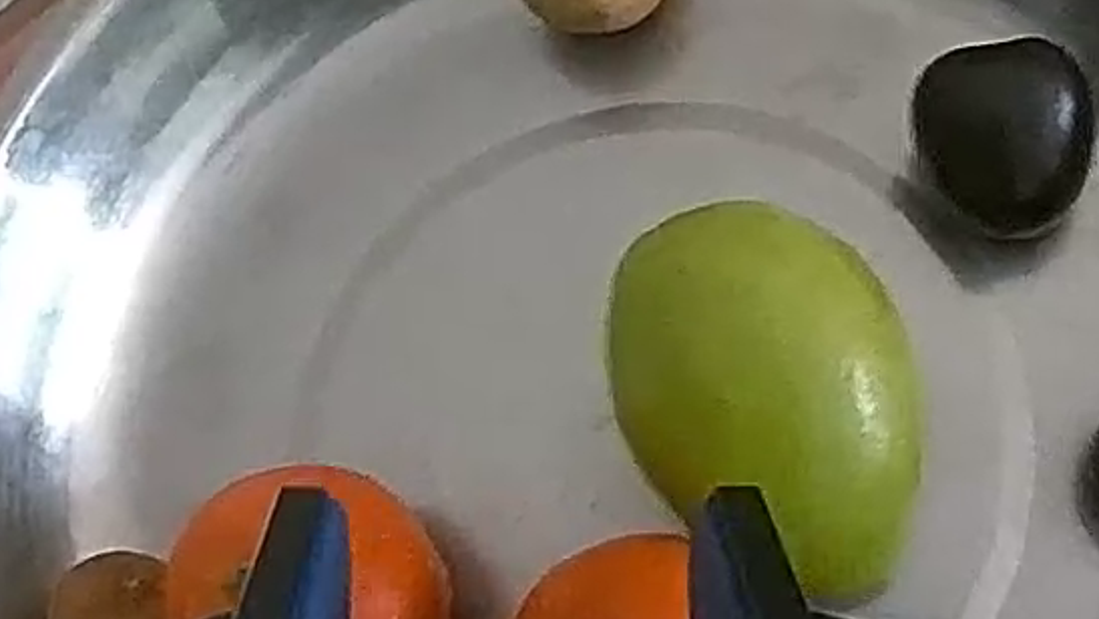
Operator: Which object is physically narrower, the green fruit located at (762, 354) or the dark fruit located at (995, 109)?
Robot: dark fruit
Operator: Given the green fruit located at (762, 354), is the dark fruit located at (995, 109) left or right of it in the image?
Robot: right
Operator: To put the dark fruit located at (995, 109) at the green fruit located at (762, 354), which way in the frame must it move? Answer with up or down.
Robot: down
